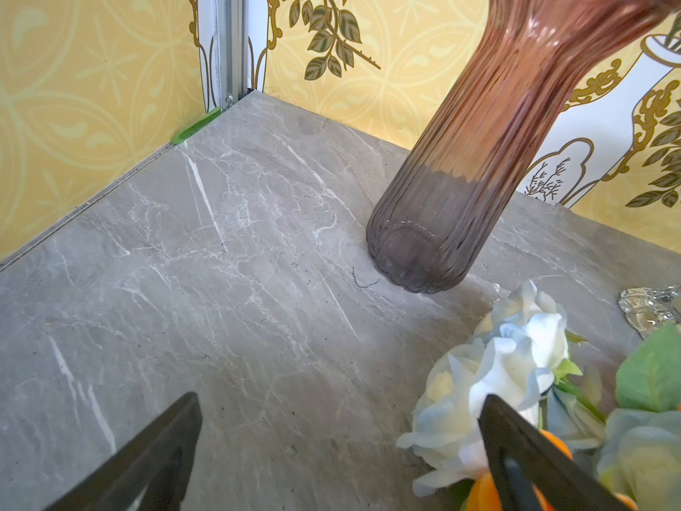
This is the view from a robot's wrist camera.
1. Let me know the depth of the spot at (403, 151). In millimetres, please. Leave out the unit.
441
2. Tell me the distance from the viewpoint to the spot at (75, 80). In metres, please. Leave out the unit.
0.236
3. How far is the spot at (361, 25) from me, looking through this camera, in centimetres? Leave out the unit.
38.6
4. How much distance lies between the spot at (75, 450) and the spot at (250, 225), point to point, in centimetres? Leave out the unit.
17.7
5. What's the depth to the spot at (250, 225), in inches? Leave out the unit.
10.5
